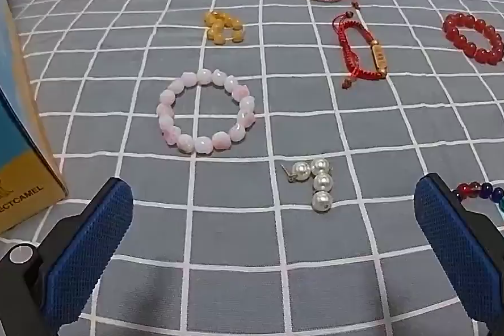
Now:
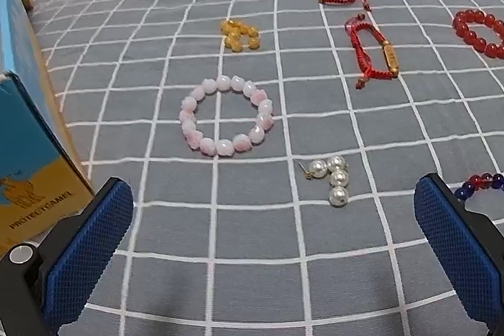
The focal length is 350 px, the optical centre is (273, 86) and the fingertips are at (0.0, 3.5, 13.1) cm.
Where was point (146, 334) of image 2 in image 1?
out of view
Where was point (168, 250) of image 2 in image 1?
[140, 253]
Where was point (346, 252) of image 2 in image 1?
[329, 261]
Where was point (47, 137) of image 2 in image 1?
[16, 127]
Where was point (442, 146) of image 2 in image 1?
[430, 151]
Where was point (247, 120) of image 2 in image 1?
[227, 117]
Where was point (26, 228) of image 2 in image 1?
out of view
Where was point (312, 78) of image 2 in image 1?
[297, 75]
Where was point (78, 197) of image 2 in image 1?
[48, 192]
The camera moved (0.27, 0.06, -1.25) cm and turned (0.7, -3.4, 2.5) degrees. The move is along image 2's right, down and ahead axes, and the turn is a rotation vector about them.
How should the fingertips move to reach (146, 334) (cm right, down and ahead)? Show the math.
Match in image 1: out of view, so can't triangulate
Depth ≈ 14.1 cm
Right of the camera ≈ -6.7 cm
Down from the camera ≈ 13.1 cm
Offset = (right, down, depth) − fingertips = (-6.7, 13.1, 14.1) − (0.0, 3.5, 13.1) = (-6.7, 9.6, 1.0) cm
Between the fingers? no
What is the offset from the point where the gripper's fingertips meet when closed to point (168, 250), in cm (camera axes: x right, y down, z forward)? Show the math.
Match in image 1: (140, 253)
Lens distortion: too large to triangulate
Depth ≈ 17.9 cm
Right of the camera ≈ -6.0 cm
Down from the camera ≈ 9.5 cm
Offset = (right, down, depth) − fingertips = (-6.0, 9.5, 17.9) − (0.0, 3.5, 13.1) = (-6.0, 6.0, 4.8) cm
Between the fingers? no
